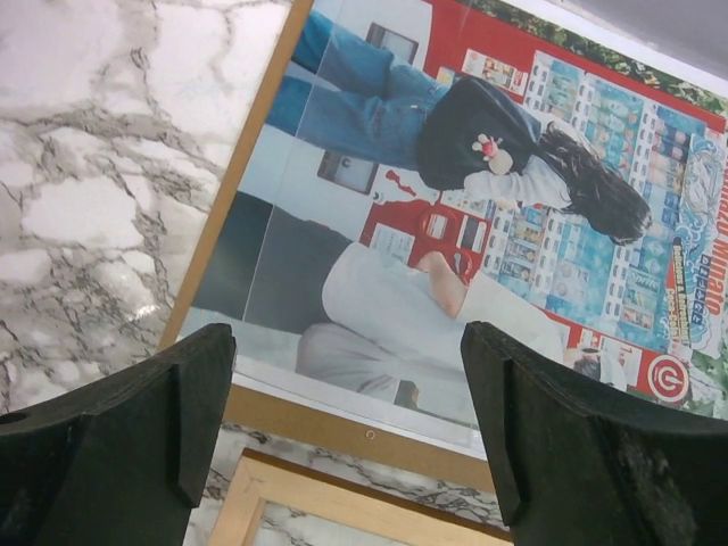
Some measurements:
Input: how far away is the surface at <370, 123> from the camera in this shot
I need it in inches. Use a full sentence.
Output: The camera depth at the surface at <370, 123> is 10.4 inches.
Input: which one is more distant the surface at <266, 474> or the surface at <298, 156>
Use a full sentence.
Output: From the camera's viewpoint, the farther of the surface at <266, 474> and the surface at <298, 156> is the surface at <298, 156>.
Input: How far into the scene is the surface at <650, 388>, counting from the camera in inches? Use a full sentence.
Output: The surface at <650, 388> lies at roughly 10.4 inches from the camera.
Input: If you stretched a string from the surface at <266, 474> straight to the surface at <387, 249>, how long would it be in inches? Use a full sentence.
Output: A straight line from the surface at <266, 474> to the surface at <387, 249> would be 5.1 inches long.
Input: distance from the surface at <370, 123> to the surface at <88, 259> in inches? Use a full sentence.
Output: The distance of the surface at <370, 123> from the surface at <88, 259> is about 6.8 inches.
Input: Work out how far the surface at <88, 259> is from the camera's viewpoint. I need it in inches. Use a full sentence.
Output: The surface at <88, 259> appears at a camera distance of 9.0 inches.
Input: Distance of the surface at <387, 249> from the lens in inches? Use a full sentence.
Output: Measured from the camera, the surface at <387, 249> is 9.9 inches away.
Input: What's the distance to the surface at <473, 75> from the camera position in inches? Use a full sentence.
Output: Measured from the camera, the surface at <473, 75> is 11.2 inches away.
